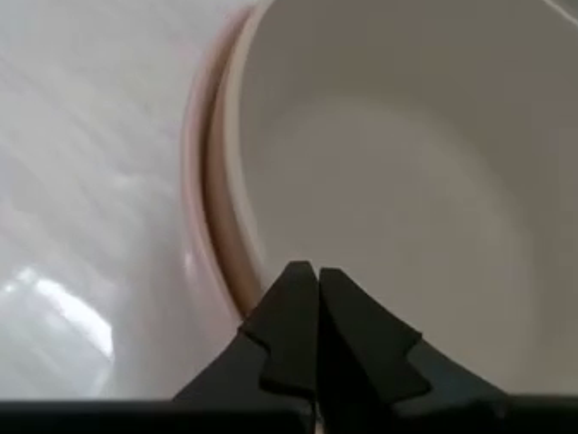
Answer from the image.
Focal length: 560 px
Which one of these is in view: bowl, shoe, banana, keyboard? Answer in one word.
Bowl

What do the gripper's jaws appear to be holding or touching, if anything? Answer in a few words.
Possibly the rim of the stacked dishes

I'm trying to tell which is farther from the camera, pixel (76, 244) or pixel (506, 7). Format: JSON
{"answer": "pixel (76, 244)"}

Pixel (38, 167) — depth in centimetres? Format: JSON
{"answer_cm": 22.6}

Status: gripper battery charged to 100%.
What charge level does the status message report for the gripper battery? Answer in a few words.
100%

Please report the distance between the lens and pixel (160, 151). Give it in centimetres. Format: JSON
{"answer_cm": 24.9}

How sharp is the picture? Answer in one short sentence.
The picture is soft and blurry.

